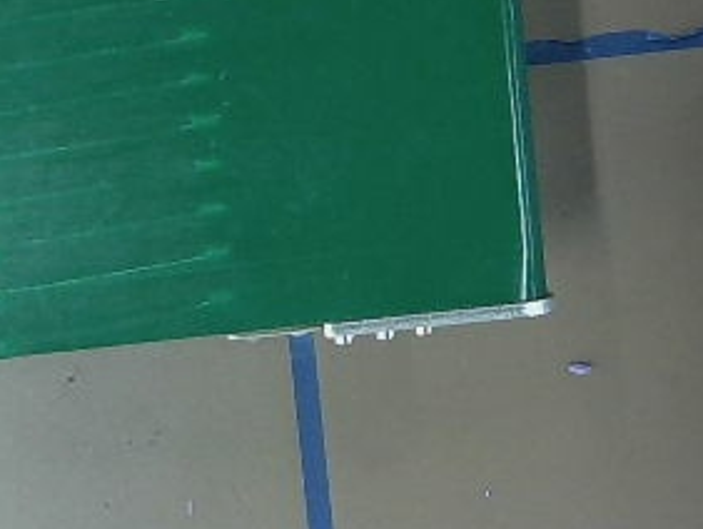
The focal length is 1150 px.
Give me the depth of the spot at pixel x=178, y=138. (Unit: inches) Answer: 15.3 in
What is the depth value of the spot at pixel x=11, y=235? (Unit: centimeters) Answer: 39.2 cm
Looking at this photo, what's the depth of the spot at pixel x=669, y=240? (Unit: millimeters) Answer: 473 mm
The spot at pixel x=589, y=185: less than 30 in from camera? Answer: Yep
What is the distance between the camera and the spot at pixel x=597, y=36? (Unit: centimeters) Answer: 45.7 cm
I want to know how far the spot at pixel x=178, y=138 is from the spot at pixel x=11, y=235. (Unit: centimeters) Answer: 6.4 cm
